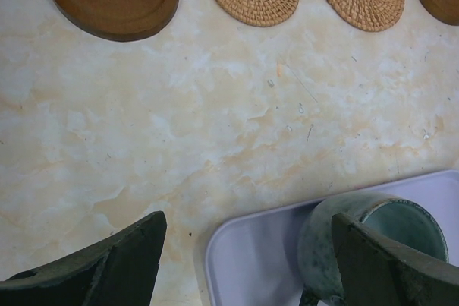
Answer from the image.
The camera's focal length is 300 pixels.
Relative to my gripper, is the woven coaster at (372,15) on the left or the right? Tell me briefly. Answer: Right.
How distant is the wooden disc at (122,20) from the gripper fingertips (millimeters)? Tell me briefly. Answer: 214 millimeters away.
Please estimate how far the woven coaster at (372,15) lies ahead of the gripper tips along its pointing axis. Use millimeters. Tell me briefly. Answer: The woven coaster at (372,15): 275 millimeters.
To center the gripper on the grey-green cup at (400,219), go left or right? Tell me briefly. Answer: Right, I think.
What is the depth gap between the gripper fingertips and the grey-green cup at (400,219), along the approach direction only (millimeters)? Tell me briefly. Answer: Roughly 47 millimeters.
